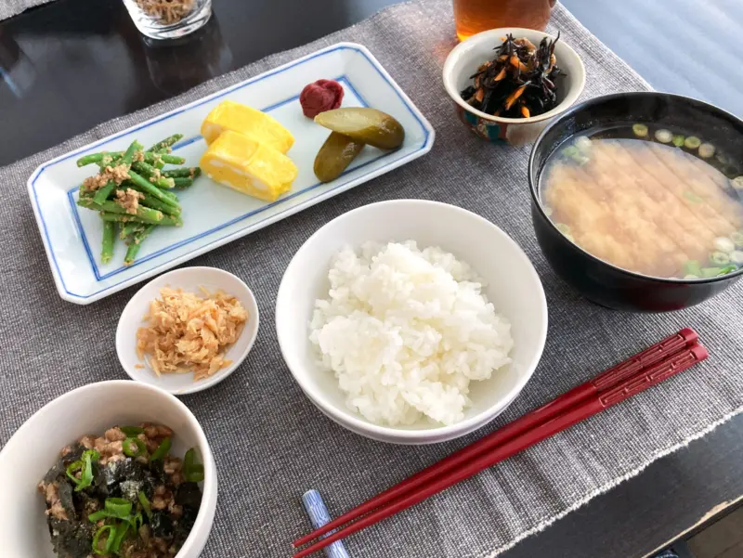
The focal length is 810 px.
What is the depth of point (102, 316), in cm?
43.2
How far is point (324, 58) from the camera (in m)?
0.525
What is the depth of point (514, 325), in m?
0.375
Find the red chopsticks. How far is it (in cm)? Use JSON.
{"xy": [521, 434], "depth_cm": 36.6}
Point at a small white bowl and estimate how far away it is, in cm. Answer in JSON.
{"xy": [426, 231], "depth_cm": 40.4}
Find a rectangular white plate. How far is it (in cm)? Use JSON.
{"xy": [206, 196], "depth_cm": 47.1}
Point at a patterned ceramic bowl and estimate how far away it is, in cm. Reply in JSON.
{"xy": [485, 53], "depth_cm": 47.0}
